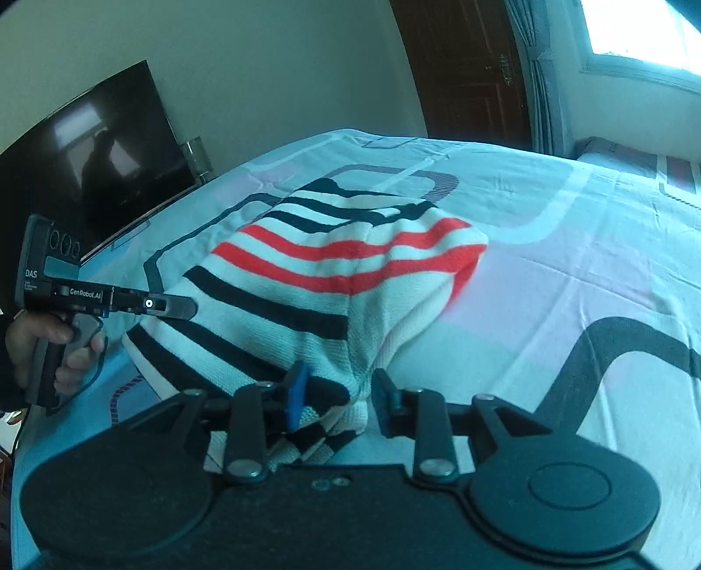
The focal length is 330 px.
### Please tell me the depth of point (250, 83) as seen from the camera.
136.2 centimetres.

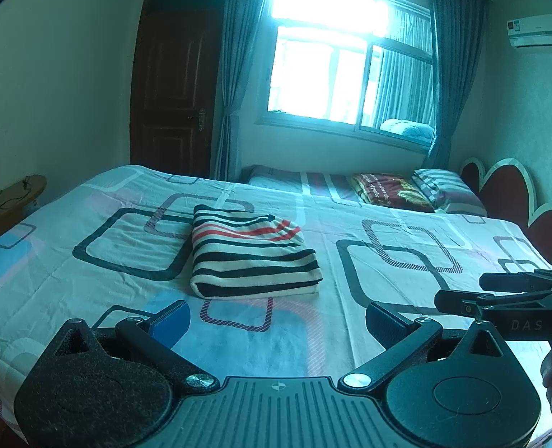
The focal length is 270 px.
### Please tell me the depth of point (500, 240) as seen from the camera.
76.9 centimetres.

